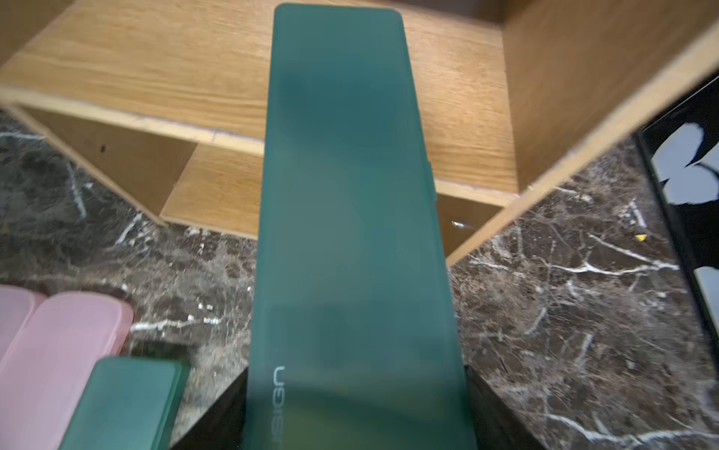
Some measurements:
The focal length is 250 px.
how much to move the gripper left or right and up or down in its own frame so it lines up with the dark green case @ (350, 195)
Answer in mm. Left 3 millimeters and up 54 millimeters.
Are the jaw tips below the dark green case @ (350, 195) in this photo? Yes.
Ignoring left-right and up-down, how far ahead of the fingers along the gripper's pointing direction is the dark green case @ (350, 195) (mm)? 34 millimeters.
